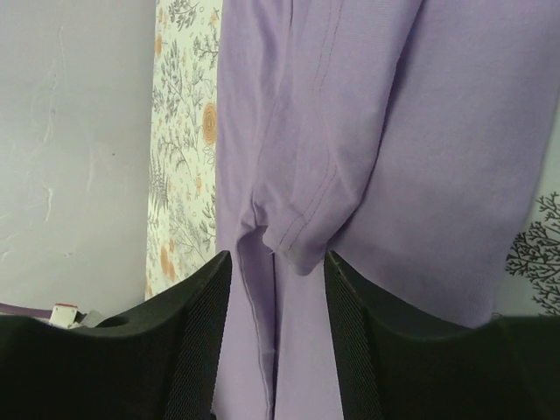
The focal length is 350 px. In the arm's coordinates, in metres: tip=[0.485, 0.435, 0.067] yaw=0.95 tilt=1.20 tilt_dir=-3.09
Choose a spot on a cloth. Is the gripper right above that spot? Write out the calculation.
Cloth: at (383, 124)
Spot straight below the gripper: (352, 249)
Offset right in the picture ≈ 0.021 m
Offset up in the picture ≈ 0.058 m
Picture right, in the arm's axes = (cos(yaw), sin(yaw)) = (cos(0.95), sin(0.95)) = (0.582, 0.813)
Picture up, in the arm's axes = (-sin(yaw), cos(yaw)) = (-0.813, 0.582)
Move = offset right · picture right + offset up · picture up = 0.021 · (0.582, 0.813) + 0.058 · (-0.813, 0.582) = (-0.035, 0.051) m
New position = tip + move = (0.485, 0.435) + (-0.035, 0.051) = (0.450, 0.486) m
Distance to move = √((-0.035)² + 0.051²) = 0.062 m
Lined up (within 0.02 m)? 0.062 ≥ 0.02, so no
